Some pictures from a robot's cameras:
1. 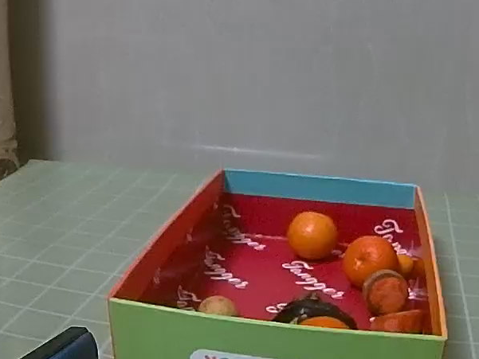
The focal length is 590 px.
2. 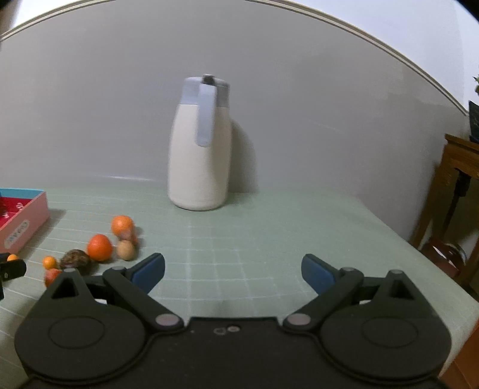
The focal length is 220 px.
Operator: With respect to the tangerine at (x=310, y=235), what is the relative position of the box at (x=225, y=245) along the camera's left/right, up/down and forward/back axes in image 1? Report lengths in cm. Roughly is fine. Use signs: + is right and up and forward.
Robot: [-7, -1, +3]
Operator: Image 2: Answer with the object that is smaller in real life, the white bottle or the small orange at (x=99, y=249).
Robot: small orange
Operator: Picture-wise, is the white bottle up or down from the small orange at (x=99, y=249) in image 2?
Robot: up
